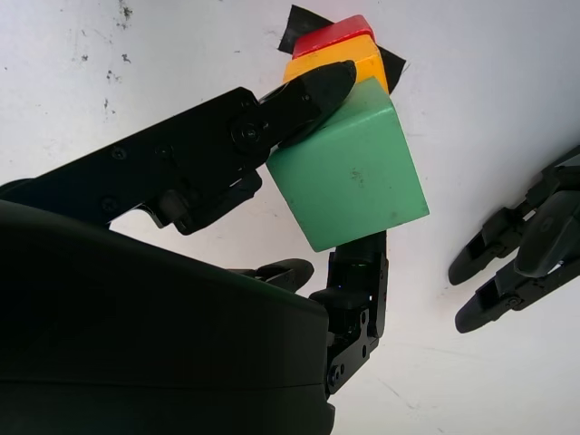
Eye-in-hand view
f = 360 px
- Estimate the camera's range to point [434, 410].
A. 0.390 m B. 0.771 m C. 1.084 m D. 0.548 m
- D
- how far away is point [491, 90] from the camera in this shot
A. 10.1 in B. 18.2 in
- A
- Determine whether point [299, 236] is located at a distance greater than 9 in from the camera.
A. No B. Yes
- B
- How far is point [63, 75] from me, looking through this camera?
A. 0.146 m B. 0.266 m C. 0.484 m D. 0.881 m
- B
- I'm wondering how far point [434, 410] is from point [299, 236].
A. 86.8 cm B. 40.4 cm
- B
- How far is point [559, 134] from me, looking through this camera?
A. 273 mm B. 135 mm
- A
